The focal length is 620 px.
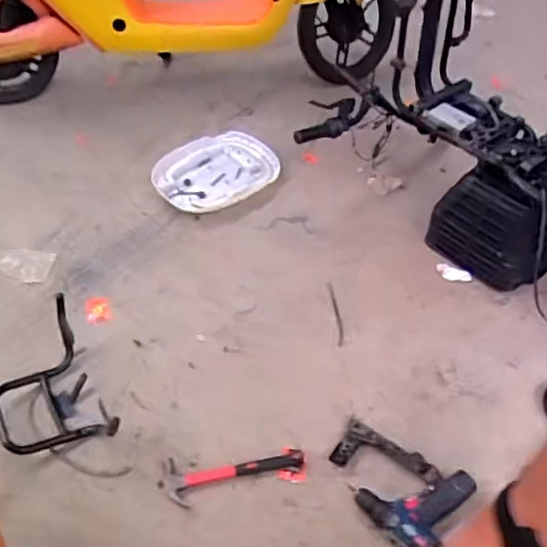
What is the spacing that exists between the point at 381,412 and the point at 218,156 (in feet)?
2.943

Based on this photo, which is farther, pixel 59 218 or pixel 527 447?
pixel 59 218

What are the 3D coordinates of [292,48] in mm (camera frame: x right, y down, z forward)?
(62, -754, 2039)

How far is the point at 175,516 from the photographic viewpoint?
116.4 centimetres

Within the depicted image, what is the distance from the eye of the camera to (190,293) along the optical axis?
1.516 metres

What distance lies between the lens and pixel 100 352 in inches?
54.67

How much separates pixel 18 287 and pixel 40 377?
0.978 ft

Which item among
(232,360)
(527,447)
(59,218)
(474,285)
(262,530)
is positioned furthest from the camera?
(59,218)

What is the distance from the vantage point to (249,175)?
5.861 ft

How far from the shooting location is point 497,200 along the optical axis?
1435 millimetres

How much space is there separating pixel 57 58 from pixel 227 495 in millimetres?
1430

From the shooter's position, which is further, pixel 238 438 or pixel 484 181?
pixel 484 181

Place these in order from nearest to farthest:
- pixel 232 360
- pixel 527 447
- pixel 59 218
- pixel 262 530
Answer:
pixel 262 530 < pixel 527 447 < pixel 232 360 < pixel 59 218

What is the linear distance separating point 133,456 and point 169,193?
0.757 m

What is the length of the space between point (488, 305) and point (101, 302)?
3.062 feet

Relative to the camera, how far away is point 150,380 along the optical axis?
1351 mm

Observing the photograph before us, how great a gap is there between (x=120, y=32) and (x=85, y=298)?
2.772 feet

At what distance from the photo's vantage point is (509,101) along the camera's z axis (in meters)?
2.341

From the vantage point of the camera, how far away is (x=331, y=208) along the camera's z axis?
5.595ft

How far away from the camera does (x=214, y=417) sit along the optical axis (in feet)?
4.258

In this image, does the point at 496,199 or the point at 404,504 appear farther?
the point at 496,199

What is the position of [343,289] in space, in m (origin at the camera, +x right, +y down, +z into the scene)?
(0.172, 0.039, 1.540)

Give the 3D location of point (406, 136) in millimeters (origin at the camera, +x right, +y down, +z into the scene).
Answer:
(400, -414, 1859)
